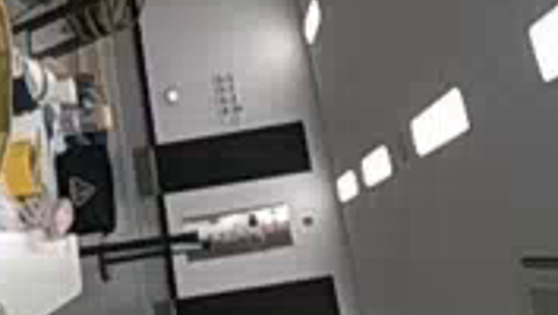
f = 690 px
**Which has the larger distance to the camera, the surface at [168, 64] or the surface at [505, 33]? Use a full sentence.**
Of the two, the surface at [168, 64] and the surface at [505, 33], the farther is the surface at [168, 64].

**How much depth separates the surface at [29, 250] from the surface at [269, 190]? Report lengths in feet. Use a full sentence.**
With the surface at [29, 250] set to zero depth, the surface at [269, 190] sits at 21.6 feet.

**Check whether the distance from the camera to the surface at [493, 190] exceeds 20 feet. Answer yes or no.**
No

